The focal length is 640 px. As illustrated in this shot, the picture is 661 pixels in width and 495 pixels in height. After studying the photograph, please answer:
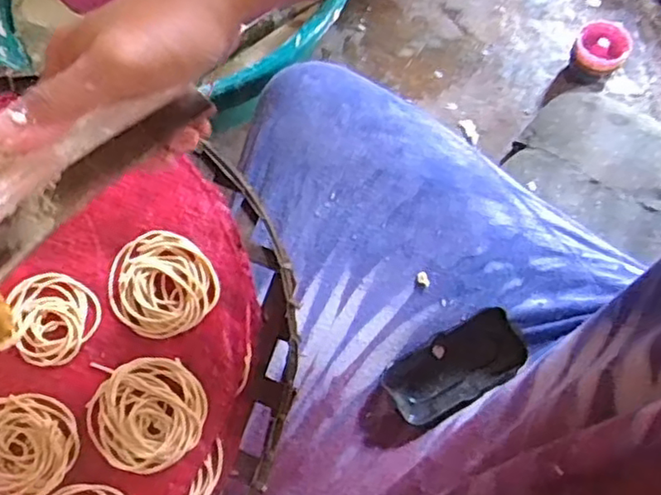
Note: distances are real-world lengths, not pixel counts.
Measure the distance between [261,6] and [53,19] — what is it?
0.538 meters

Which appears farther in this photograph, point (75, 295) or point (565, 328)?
point (565, 328)

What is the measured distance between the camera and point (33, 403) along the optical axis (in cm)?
41.8

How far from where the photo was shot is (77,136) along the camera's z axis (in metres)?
0.288

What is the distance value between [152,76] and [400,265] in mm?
289

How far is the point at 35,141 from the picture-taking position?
273 mm

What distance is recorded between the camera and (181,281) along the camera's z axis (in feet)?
1.456

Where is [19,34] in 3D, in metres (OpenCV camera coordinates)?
(-0.370, -0.254, 0.764)

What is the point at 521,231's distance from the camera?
1.767 feet

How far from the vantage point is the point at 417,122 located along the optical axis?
0.569m

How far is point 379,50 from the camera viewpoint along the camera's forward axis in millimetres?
848

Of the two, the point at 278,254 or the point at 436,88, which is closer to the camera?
the point at 278,254

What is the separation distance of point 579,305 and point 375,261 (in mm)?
167

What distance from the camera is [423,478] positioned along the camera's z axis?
1.439 feet

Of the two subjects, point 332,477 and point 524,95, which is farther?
point 524,95

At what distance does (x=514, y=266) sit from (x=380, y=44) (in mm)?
435

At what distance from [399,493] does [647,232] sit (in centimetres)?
40.6

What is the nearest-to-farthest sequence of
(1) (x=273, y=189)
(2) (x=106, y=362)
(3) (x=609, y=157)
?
1. (2) (x=106, y=362)
2. (1) (x=273, y=189)
3. (3) (x=609, y=157)

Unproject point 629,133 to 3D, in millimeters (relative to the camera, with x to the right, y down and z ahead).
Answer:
(342, -130, 734)

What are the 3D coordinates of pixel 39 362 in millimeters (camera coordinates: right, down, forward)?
(-195, 77, 430)

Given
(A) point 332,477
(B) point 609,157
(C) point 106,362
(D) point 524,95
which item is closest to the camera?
(C) point 106,362

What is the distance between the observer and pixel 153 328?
0.437 meters

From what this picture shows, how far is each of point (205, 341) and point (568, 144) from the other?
1.633 ft
